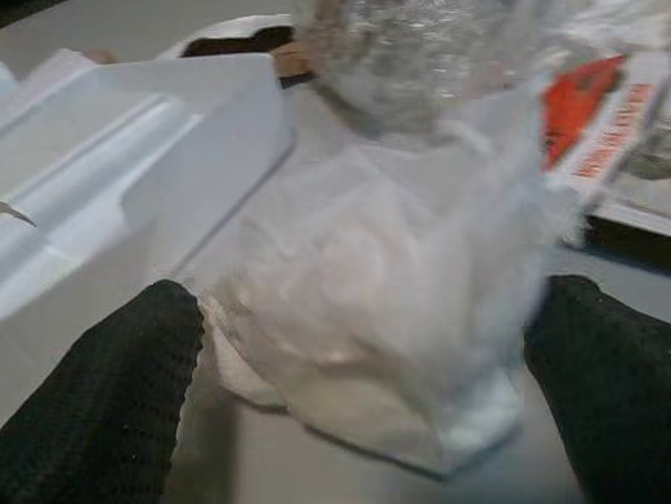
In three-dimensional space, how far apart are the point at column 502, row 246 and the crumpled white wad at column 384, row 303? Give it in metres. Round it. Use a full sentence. The straight-line distance between the point at column 502, row 246 and the crumpled white wad at column 384, row 303 is 0.02 metres.
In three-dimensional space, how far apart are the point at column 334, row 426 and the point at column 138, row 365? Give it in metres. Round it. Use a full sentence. The straight-line distance between the point at column 334, row 426 and the point at column 138, row 365 is 0.03 metres.
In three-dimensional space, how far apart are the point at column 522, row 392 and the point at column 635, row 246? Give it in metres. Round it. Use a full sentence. The straight-line distance between the point at column 522, row 392 and the point at column 635, row 246 is 0.04 metres.
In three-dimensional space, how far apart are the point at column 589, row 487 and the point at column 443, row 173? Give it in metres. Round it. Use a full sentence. The straight-line distance between the point at column 589, row 487 and the point at column 443, row 173 is 0.06 metres.
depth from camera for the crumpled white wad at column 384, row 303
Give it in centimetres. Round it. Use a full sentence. The z-distance from the camera to the crumpled white wad at column 384, row 303 is 7 centimetres.
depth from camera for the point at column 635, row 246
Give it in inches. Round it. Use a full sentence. In this image, the depth of the point at column 635, row 246 is roughly 4 inches.
